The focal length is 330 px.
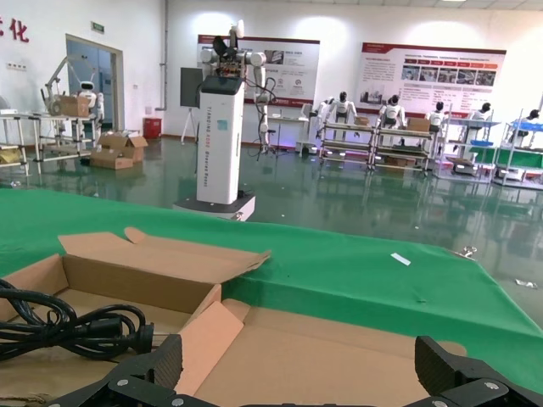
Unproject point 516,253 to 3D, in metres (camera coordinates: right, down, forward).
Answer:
(2.083, 0.416, 2.819)

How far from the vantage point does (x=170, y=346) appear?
0.439 ft

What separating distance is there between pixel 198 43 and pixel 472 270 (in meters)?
6.898

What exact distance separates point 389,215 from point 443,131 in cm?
300.7

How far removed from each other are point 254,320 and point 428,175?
5900 mm

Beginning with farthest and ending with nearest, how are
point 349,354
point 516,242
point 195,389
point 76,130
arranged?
point 76,130
point 516,242
point 349,354
point 195,389

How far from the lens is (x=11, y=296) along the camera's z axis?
0.348 meters

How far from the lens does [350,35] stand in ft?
19.415

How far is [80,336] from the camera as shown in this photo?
350 millimetres

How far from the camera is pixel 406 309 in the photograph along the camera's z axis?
48.2 cm

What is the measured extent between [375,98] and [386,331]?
6269 millimetres

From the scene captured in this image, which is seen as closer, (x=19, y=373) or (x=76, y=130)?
(x=19, y=373)

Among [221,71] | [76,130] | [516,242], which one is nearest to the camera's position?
[221,71]

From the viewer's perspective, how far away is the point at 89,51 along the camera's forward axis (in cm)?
554.8

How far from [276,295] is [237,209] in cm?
212.1

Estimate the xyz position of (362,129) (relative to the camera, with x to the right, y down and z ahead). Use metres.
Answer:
(1.546, -1.321, 5.747)

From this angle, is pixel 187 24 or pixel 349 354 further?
pixel 187 24

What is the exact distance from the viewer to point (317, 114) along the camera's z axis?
6020 millimetres

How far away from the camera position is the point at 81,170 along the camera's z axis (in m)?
4.334

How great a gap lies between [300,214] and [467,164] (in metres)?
3.872

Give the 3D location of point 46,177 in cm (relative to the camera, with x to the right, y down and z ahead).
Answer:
(-270.3, -33.3, 391.7)

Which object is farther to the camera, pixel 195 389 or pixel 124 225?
pixel 124 225

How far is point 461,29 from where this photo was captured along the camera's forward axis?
18.312 feet
